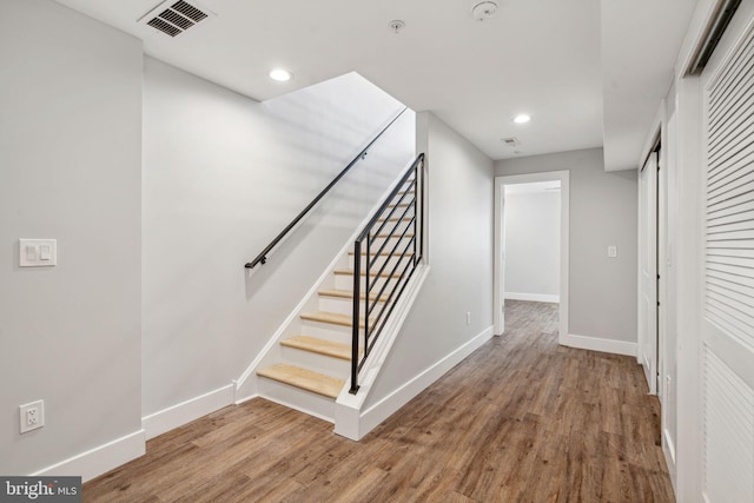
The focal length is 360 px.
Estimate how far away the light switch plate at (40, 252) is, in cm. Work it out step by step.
Endpoints: (19, 252), (56, 252)
Physical size ≈ 16.9 cm
Apparent size = 56 - 19 = 37 px
Distance = focal length * physical size / apparent size = 360 * 16.9 / 37 = 164.4 cm
